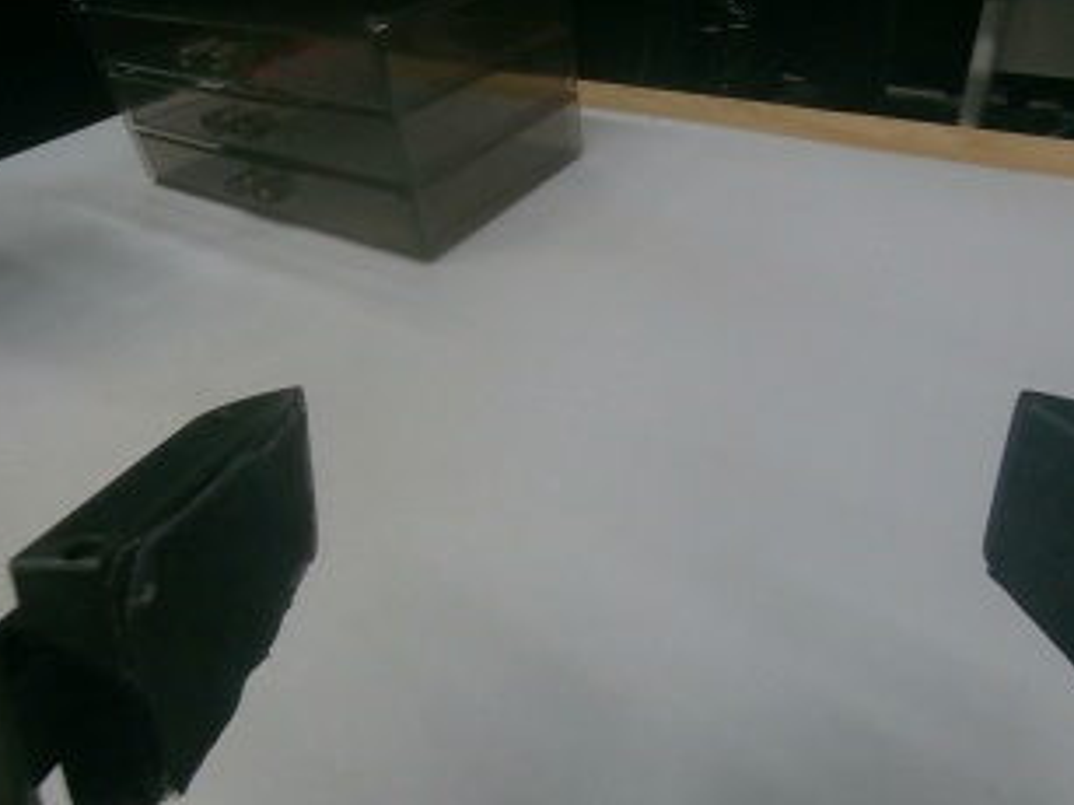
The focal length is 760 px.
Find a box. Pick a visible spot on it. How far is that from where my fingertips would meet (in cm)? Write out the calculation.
Where the fingertips would meet: at (632, 428), depth ≈ 11.2 cm
Box: at (341, 99), depth ≈ 32.1 cm
Ahead = object depth − fingertip depth = 32.1 − 11.2 = 20.9 cm
Right of the fingertips ≈ -10.7 cm
Down from the fingertips ≈ -12.7 cm
Distance = √(ahead² + right² + down²) = √(20.9² + (-10.7)² + (-12.7)²) = 26.7 cm
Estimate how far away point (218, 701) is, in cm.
7.0
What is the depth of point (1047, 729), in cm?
16.7
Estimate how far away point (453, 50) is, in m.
0.33
